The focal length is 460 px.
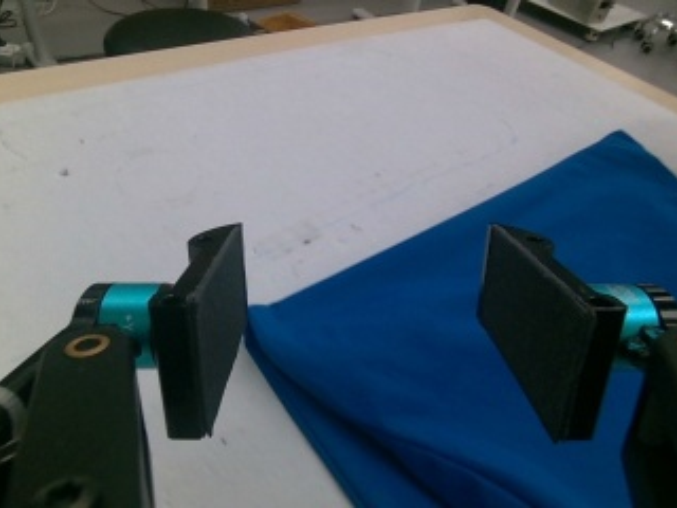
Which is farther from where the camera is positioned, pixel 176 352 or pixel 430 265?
pixel 430 265

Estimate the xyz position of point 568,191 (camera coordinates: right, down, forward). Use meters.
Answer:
(0.156, -0.043, 0.317)

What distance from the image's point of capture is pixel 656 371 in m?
0.070

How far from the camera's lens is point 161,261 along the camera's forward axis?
0.226 metres

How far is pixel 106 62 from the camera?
0.360 m

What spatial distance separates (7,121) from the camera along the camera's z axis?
0.283 m

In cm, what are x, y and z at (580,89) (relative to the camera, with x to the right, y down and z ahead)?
(25.2, -17.1, 48.3)

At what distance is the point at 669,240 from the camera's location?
0.305 m

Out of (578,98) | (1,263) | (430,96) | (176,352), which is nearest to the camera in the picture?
(176,352)

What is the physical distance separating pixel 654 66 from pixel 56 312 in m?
2.994

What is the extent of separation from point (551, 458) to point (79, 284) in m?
0.219

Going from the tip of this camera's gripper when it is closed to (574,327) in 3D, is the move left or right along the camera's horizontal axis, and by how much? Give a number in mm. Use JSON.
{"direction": "right", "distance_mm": 32}

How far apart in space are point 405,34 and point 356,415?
460 millimetres

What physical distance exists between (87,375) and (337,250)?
19.6 cm

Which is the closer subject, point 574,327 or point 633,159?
point 574,327

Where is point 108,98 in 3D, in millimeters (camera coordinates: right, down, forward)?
(-165, -112, 320)

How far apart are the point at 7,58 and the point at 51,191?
169.2 centimetres

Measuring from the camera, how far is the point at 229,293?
9.6cm

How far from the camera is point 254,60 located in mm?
404

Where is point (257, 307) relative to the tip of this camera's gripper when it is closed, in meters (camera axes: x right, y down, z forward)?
(-0.044, 0.018, 0.094)

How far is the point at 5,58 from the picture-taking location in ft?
4.887

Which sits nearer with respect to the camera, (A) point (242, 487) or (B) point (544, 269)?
(B) point (544, 269)

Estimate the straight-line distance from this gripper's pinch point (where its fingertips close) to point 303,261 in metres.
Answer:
0.133

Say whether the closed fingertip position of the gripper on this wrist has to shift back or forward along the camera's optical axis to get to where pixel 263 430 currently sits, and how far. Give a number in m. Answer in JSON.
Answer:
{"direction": "forward", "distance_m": 0.064}

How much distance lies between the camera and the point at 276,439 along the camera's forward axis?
0.176 metres

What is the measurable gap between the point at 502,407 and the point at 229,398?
116 mm

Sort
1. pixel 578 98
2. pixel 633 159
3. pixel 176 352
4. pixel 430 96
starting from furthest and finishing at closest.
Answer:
pixel 578 98 → pixel 430 96 → pixel 633 159 → pixel 176 352
